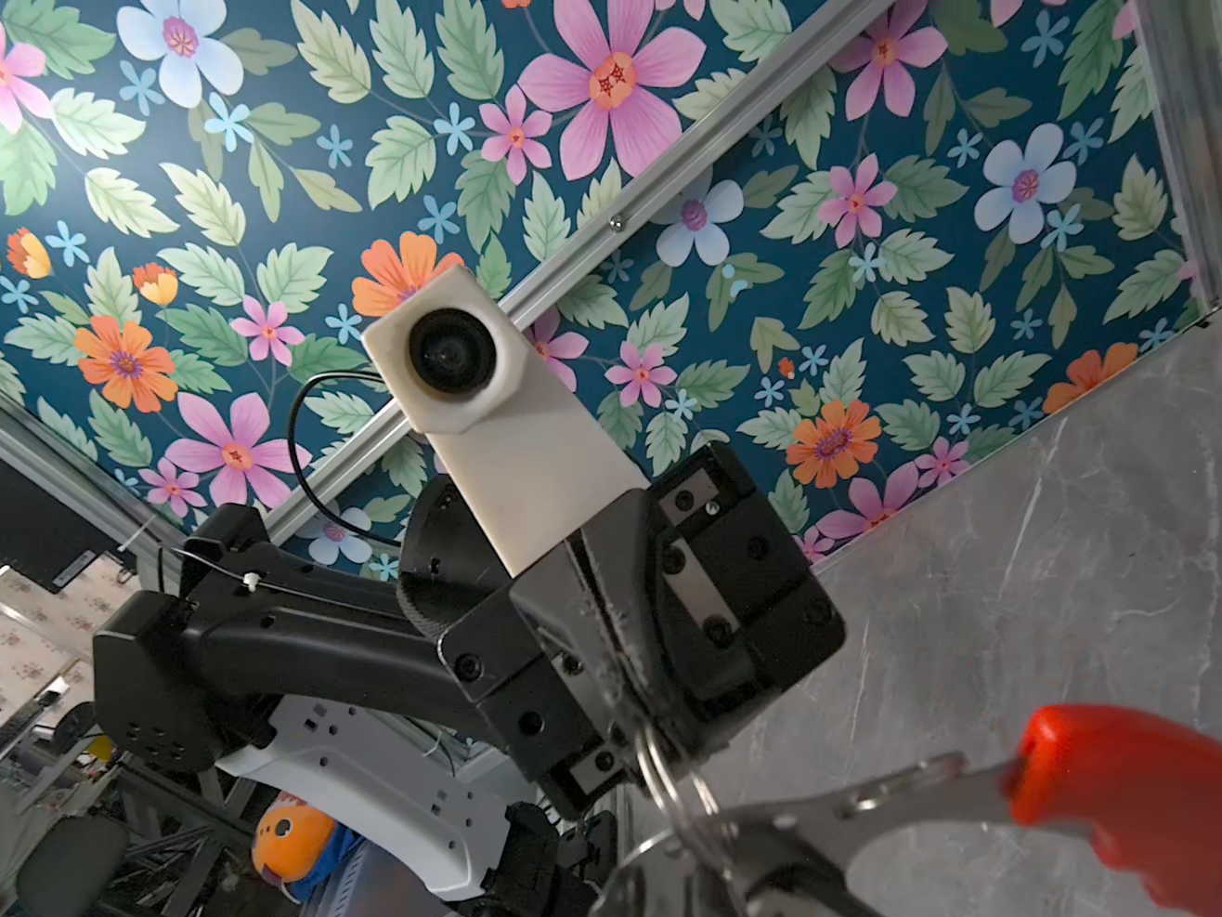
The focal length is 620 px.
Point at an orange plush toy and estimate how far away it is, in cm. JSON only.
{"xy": [304, 845], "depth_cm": 84.8}
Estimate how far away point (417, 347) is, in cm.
15.9
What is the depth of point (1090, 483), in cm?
53.8
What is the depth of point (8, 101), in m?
0.502
